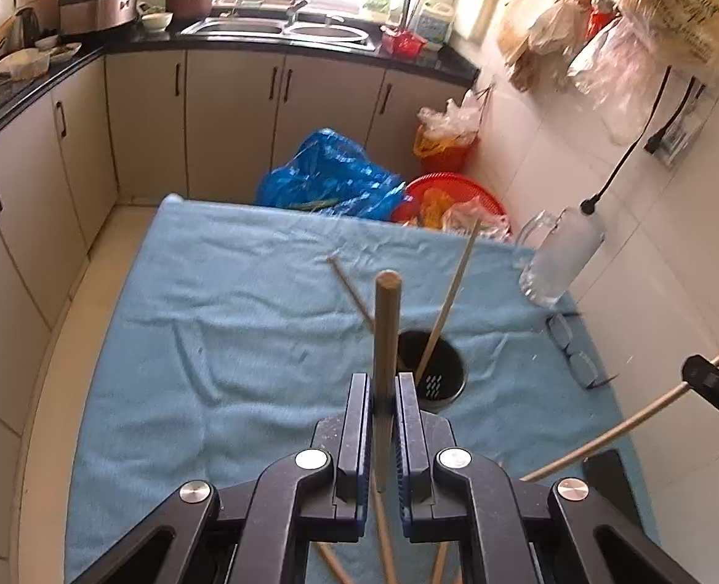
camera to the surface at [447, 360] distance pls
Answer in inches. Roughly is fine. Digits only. 14
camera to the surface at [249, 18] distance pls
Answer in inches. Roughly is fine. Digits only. 52
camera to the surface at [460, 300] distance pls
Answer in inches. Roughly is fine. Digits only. 21
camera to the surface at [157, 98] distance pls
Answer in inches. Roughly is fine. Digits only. 46
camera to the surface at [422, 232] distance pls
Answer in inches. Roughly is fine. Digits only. 25
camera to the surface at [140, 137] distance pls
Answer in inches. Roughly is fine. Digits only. 50
